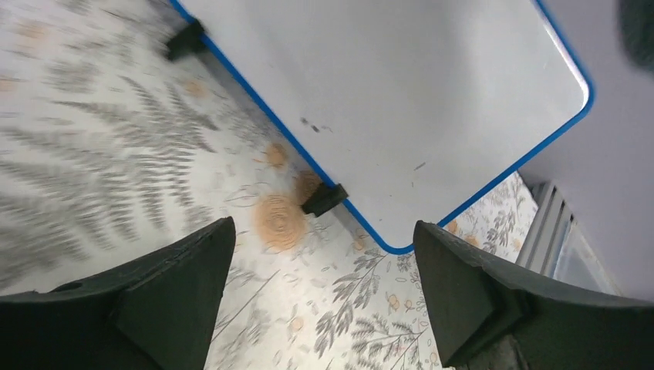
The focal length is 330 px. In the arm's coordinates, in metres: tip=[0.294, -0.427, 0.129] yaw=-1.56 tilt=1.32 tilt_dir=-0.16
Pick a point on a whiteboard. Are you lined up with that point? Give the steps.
Whiteboard: pixel (421, 90)
Where the gripper would land if lowered straight down: (239, 264)
Offset right in the image ≈ 0.093 m
Offset up in the image ≈ 0.125 m
Image right, in the arm's axes = (cos(yaw), sin(yaw)) = (cos(-1.56), sin(-1.56)) = (0.011, -1.000)
Image up, in the arm's axes = (-sin(yaw), cos(yaw)) = (1.000, 0.011)
Move = offset right * image right + offset up * image up = 0.093 * (0.011, -1.000) + 0.125 * (1.000, 0.011) = (0.126, -0.092) m
New position = tip + move = (0.294, -0.427) + (0.126, -0.092) = (0.420, -0.519) m
Distance to move = sqrt(0.126^2 + (-0.092)^2) = 0.156 m
Lined up (within 0.02 m)? 0.156 >= 0.02, so no
